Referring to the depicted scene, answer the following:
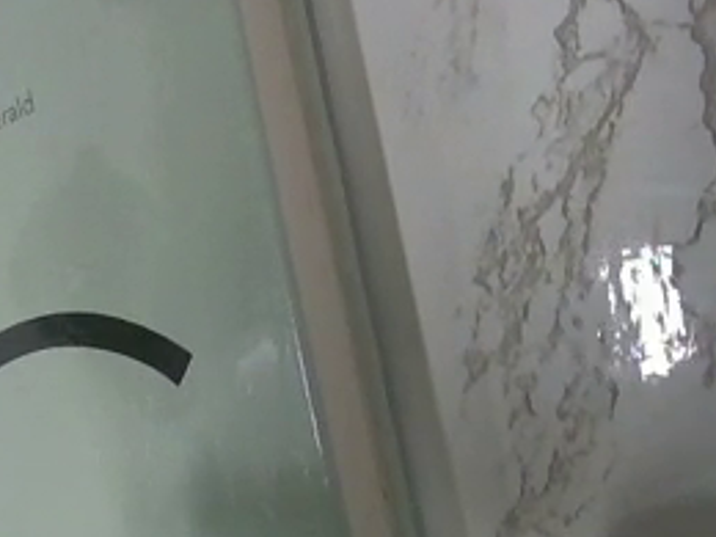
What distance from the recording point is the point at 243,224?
0.155m

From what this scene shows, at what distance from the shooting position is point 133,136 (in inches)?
6.53

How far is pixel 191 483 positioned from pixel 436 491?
0.038 meters

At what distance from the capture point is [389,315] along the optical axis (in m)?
0.165

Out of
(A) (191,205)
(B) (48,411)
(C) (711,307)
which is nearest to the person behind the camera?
(C) (711,307)

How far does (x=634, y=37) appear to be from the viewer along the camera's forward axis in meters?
0.144

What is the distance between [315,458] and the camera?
149 millimetres

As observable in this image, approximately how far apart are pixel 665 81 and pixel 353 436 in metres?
0.065

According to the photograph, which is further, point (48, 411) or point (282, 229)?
point (48, 411)

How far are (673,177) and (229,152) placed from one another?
0.060m

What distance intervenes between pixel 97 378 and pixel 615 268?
3.28 inches

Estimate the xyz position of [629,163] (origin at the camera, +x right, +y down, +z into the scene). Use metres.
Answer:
(0.035, -0.013, 0.144)

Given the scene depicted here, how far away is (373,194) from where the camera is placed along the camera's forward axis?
0.546ft

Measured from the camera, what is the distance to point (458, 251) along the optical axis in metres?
0.159

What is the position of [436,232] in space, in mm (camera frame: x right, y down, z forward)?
(11, -5, 161)

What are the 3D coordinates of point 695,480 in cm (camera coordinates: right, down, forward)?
(4.4, 2.8, 14.0)

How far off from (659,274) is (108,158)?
84mm

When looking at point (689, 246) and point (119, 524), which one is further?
point (119, 524)

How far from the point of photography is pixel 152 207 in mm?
164

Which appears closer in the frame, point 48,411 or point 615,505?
point 615,505

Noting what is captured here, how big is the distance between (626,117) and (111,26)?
77 millimetres

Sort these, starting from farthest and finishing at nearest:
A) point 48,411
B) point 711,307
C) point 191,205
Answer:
point 48,411, point 191,205, point 711,307

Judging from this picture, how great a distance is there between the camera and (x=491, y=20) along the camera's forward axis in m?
0.155
